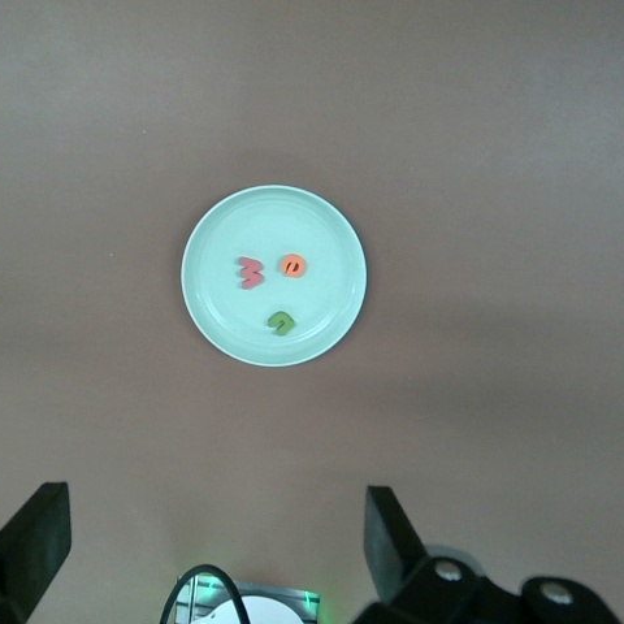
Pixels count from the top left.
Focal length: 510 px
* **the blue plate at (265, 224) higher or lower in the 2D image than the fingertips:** higher
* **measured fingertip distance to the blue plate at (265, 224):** 0.411 m
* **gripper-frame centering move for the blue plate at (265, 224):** 0.026 m to the right, 0.112 m up
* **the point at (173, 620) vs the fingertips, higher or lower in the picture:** lower
